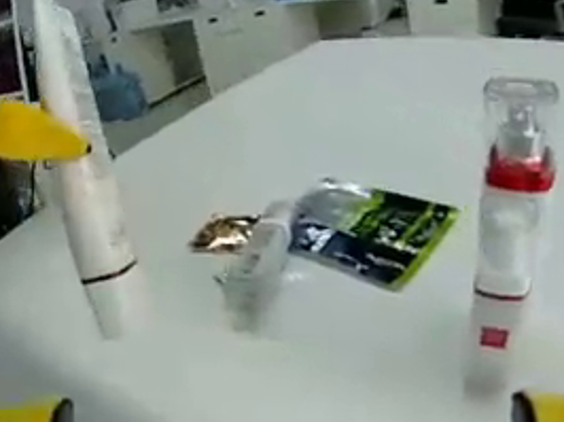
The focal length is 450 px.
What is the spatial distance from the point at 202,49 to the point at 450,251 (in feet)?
9.981

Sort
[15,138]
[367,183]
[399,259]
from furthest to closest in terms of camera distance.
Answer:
[367,183]
[399,259]
[15,138]

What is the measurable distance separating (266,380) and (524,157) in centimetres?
20.8

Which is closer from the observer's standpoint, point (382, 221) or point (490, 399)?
point (490, 399)

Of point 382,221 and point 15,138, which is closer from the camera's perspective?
point 15,138

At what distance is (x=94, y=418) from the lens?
0.885ft

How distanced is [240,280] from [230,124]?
0.451 m

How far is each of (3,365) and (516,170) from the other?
420 mm

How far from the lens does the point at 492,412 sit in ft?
0.718

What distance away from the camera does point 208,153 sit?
0.631 m

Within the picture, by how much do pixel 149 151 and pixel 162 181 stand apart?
134 mm

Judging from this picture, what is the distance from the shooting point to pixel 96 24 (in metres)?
3.607

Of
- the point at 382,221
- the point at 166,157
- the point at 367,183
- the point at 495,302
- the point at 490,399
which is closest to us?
the point at 495,302

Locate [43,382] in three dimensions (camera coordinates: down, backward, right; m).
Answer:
(0.139, -0.304, -0.193)

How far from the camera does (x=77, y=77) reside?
20.3 cm

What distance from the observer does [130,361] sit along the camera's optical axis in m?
0.314

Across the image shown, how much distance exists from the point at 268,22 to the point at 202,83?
1450 millimetres

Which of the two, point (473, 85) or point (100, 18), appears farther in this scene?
point (100, 18)

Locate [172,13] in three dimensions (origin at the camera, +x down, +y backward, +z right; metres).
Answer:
(-1.582, -3.262, -0.884)

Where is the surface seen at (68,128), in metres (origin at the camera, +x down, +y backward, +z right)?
(-0.039, -0.190, -0.100)

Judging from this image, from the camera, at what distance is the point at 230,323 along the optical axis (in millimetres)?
334

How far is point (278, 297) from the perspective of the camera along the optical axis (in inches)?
13.69

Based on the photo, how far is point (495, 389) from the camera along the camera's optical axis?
0.756ft
